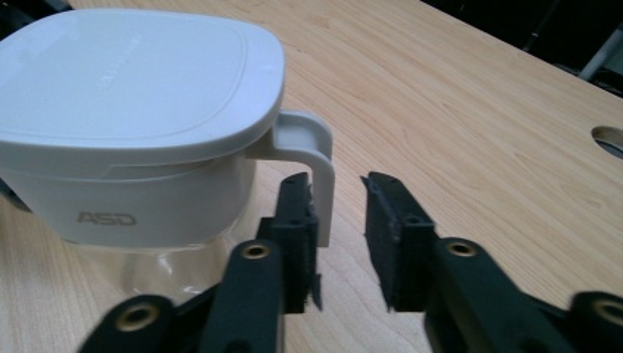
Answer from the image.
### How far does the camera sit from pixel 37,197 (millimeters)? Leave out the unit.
91

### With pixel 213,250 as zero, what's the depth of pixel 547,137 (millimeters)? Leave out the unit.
100

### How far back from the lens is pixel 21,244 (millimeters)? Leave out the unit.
176

